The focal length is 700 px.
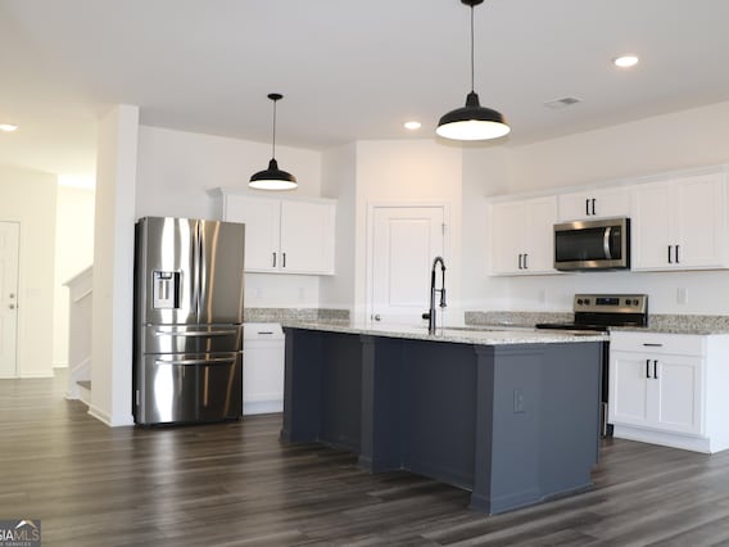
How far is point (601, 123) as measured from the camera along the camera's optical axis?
6.54m

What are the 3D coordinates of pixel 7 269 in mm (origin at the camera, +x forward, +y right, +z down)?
(9606, -4882, -61)

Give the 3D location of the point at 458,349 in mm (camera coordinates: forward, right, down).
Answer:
(4222, 569, 461)

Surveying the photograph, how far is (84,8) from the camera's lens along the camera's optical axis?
4196 mm

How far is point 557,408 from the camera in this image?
160 inches

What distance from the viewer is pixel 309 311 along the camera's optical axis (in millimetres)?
7860

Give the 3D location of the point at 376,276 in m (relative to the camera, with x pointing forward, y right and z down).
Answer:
(7.39, 0.13, 0.03)

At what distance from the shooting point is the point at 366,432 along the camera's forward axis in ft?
15.0

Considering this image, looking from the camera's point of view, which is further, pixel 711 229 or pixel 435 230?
pixel 435 230

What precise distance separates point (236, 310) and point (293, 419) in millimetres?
1534

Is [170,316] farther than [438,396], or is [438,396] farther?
[170,316]

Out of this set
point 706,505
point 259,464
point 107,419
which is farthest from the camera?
point 107,419

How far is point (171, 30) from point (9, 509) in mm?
2980

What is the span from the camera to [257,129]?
7.00m

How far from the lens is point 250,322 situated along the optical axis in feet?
23.4

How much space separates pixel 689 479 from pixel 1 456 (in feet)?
15.2

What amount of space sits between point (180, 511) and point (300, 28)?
2.95 metres

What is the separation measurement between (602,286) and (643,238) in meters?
0.73

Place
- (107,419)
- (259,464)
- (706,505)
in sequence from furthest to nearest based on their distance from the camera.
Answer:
(107,419), (259,464), (706,505)

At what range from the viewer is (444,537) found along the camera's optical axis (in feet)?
10.9

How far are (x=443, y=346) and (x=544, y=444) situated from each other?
831 millimetres

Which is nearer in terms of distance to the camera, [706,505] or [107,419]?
[706,505]

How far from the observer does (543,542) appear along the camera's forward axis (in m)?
3.26
